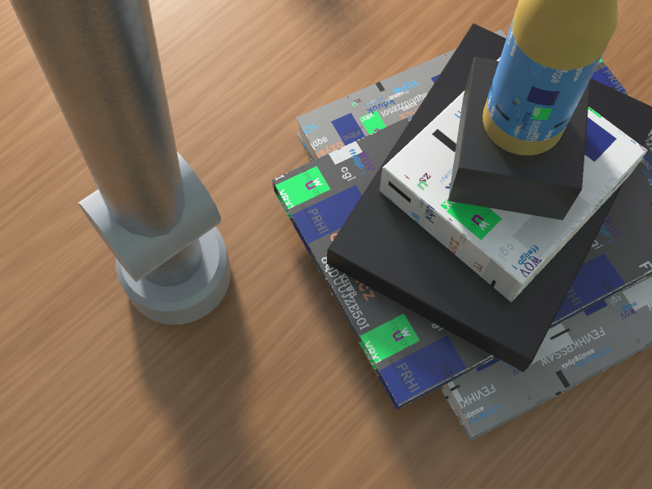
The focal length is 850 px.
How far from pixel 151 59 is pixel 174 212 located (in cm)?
14.9

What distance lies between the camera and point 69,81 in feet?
0.915

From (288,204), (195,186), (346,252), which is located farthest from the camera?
(288,204)

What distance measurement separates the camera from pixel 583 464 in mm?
514

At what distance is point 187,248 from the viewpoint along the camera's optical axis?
49.1 centimetres

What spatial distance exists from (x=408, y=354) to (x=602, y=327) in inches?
4.95

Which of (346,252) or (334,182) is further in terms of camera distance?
(334,182)

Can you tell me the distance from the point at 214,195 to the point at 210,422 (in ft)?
0.515

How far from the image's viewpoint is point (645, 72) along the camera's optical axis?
0.626m

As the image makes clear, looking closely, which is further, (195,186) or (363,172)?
(363,172)

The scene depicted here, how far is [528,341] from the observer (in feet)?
1.580

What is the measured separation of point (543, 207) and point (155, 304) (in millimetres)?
237

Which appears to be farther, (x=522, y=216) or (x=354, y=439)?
(x=354, y=439)

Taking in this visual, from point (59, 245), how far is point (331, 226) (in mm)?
187

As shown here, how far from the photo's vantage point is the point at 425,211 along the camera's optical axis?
48.9 cm

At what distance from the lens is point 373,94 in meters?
0.592

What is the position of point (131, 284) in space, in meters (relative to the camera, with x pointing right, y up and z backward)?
(-0.120, -0.024, -0.522)

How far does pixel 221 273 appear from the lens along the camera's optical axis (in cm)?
52.8

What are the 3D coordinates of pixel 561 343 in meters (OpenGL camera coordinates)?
(0.145, -0.061, -0.522)

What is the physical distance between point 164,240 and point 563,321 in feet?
0.825

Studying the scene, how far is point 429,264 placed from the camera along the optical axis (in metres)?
0.500

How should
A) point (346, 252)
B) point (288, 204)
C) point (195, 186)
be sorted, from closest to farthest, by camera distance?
1. point (195, 186)
2. point (346, 252)
3. point (288, 204)

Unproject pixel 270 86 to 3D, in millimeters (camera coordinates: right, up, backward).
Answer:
(-40, 116, -620)
